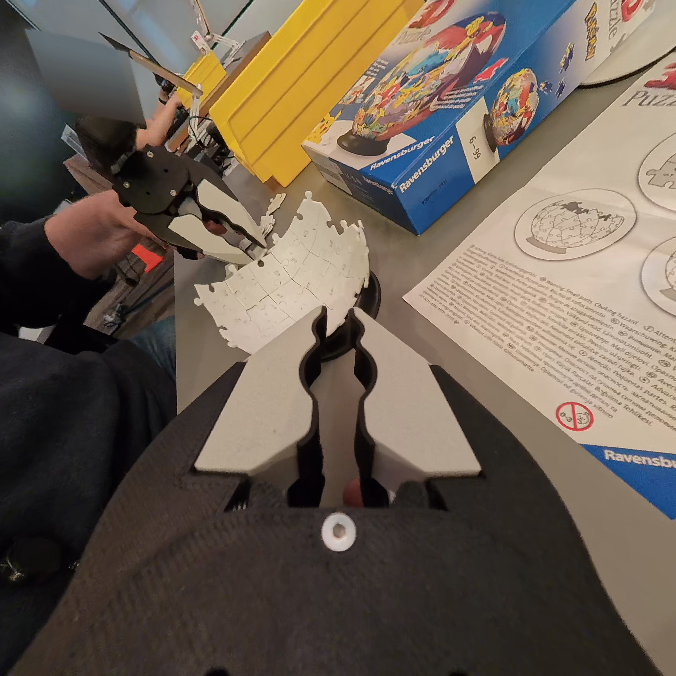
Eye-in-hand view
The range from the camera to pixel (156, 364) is 37.9 centimetres.
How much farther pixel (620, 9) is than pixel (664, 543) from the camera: 7.8 centimetres.
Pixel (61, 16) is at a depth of 301.0 centimetres.
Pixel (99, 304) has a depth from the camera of 345.4 centimetres.
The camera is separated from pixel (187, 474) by 6.2 centimetres.
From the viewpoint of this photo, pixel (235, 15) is 353.0 centimetres away.
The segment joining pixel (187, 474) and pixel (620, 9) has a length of 32.0 centimetres.
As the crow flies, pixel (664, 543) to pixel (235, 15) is 551.3 centimetres.
